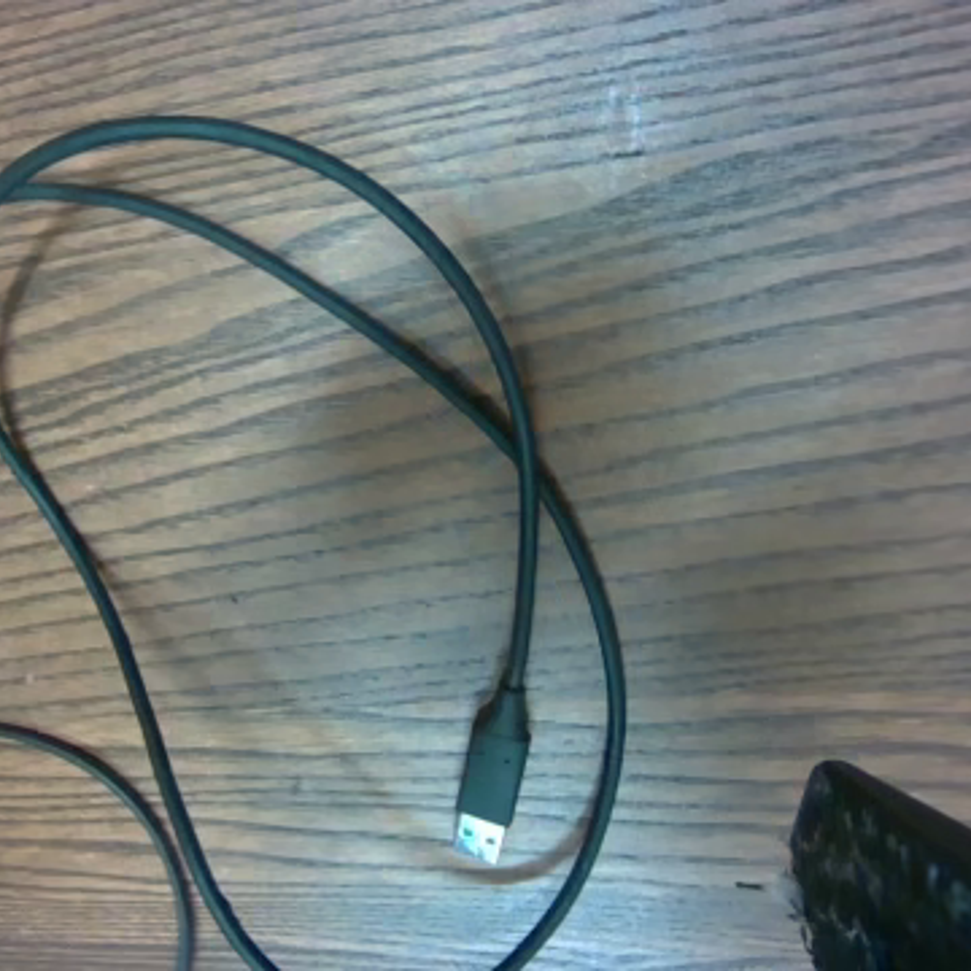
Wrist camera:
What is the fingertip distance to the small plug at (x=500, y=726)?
4.9 inches.
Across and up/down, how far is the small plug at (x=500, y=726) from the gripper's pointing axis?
Right: 1.2 inches and down: 2.8 inches.
